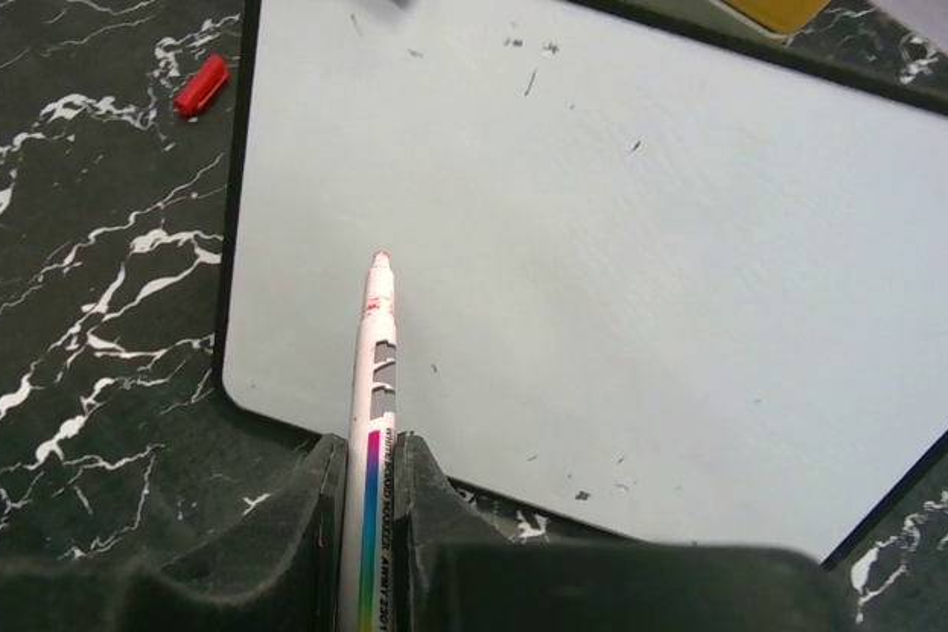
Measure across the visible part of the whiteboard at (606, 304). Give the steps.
Physical span ~ 20.3 cm
Opposite edges: (545, 508), (687, 39)
Span in the image = sqrt((687 - 545)**2 + (508 - 39)**2) = 490 px
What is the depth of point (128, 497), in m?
0.324
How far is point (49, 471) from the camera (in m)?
0.324
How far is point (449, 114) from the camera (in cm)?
23.5
